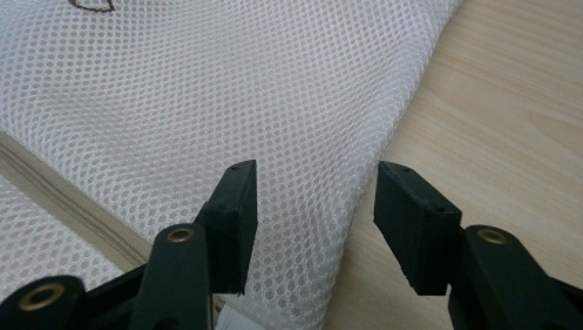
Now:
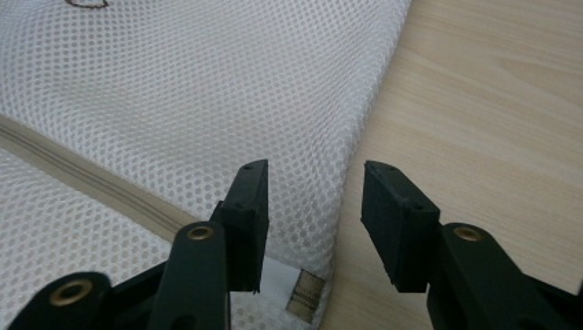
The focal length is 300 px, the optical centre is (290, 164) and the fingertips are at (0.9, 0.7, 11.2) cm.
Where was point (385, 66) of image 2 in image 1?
[409, 99]
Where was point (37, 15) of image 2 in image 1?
[36, 14]
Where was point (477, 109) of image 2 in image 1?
[499, 166]
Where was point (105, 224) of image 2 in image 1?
[73, 258]
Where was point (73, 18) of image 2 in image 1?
[74, 20]
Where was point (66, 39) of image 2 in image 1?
[64, 42]
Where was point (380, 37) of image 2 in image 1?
[405, 68]
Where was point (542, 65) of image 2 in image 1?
[573, 123]
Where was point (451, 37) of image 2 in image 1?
[477, 82]
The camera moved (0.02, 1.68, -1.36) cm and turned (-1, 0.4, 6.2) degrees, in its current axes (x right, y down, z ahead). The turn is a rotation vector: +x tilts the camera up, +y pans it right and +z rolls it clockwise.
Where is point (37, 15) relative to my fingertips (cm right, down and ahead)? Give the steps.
In image 1: (36, 14)
Lens distortion: small
With the camera's turn undone = (36, 14) rotated by (1, -0.4, -6.2) degrees = (15, 35)
Shift in x = 15 - 37 = -22 px
Pixels from centre = 15 - 290 = -275 px
Depth = (focal length · move right - pixels from centre · move ahead) / shift = (300 · 0.02 - (-275) · (-1.36)) / (-22) = (6 - 374) / (-22) = -368 / (-22) = 16.7 cm
Right of the camera ≈ -14.2 cm
Down from the camera ≈ -8.4 cm
From the fingertips = (right, down, depth) - fingertips = (-14.2, -8.4, 16.7) - (0.9, 0.7, 11.2) = (-15.1, -9.1, 5.5) cm
Between the fingers? no
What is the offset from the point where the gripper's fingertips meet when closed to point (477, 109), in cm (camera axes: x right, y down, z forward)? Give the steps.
In image 1: (499, 166)
Lens distortion: small
With the camera's turn undone = (499, 166) rotated by (1, -0.4, -6.2) degrees = (495, 138)
Shift in y = 138 - 109 = 29 px
Pixels from centre = 138 - 164 = -26 px
Depth = (focal length · move down - pixels from centre · move ahead) / shift = (300 · 1.68 - (-26) · (-1.36)) / 29 = (504 - 35.36) / 29 = 468.64 / 29 = 16.2 cm
Right of the camera = (x - centre x) · depth / focal length = (477 - 290) · 16.2 / 300 = 10.1 cm
Down from the camera = (y - centre y) · depth / focal length = (109 - 164) · 16.2 / 300 = -3.0 cm
From the fingertips = (right, down, depth) - fingertips = (10.1, -3.0, 16.2) - (0.9, 0.7, 11.2) = (9.2, -3.7, 5.0) cm
Between the fingers? no
